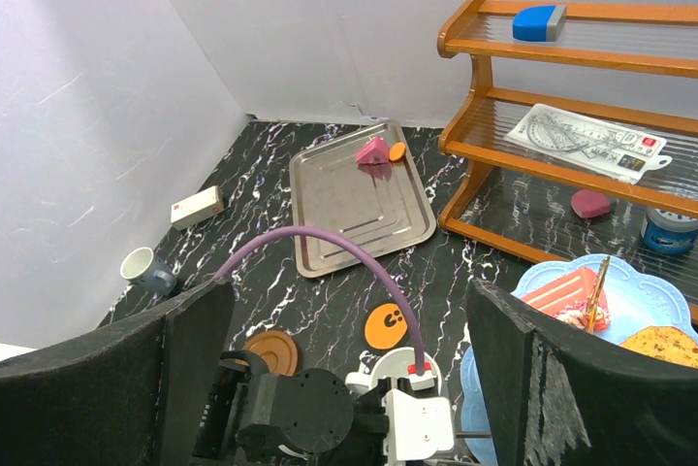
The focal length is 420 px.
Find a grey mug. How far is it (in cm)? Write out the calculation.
Location: (142, 269)
Endpoints: (127, 256), (173, 287)
Span in the image = √((173 − 127)² + (287 − 256)²) = 55 px
Real span ≈ 10.2 cm
Distance = focal length × real span / span in the image = 420 × 10.2 / 55 = 77.9 cm
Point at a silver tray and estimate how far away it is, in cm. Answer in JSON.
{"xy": [360, 201], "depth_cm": 81.8}
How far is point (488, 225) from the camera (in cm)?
69.8
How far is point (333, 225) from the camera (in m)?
0.80
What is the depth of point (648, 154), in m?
0.50
